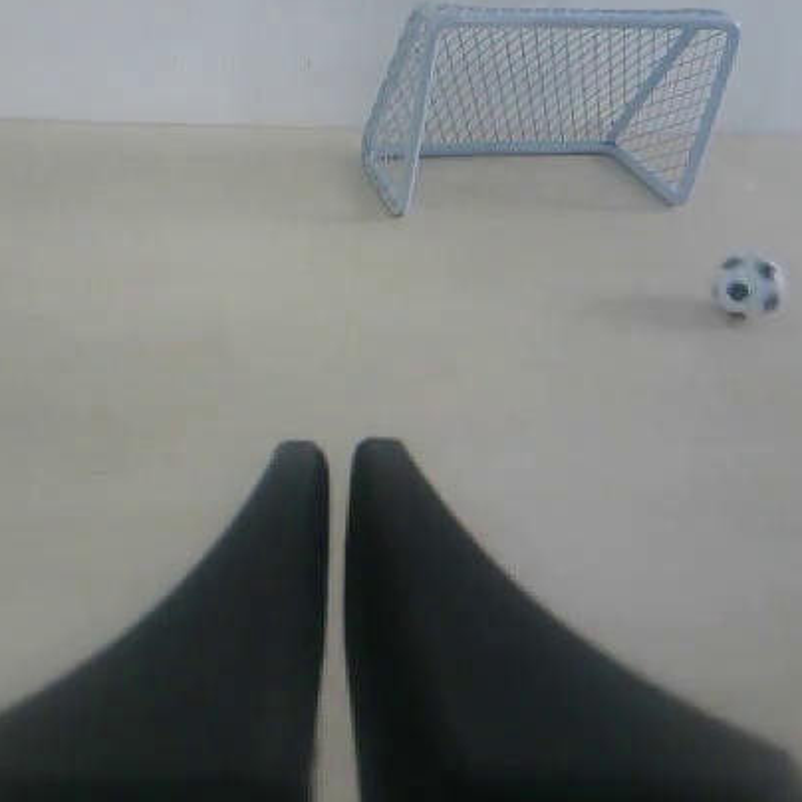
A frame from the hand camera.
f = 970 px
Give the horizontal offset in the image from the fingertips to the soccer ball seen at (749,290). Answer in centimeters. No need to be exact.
21 centimeters to the right.
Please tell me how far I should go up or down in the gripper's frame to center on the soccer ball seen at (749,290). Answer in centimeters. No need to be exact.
10 centimeters down.
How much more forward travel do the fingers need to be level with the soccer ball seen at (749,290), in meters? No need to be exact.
~0.38 meters.
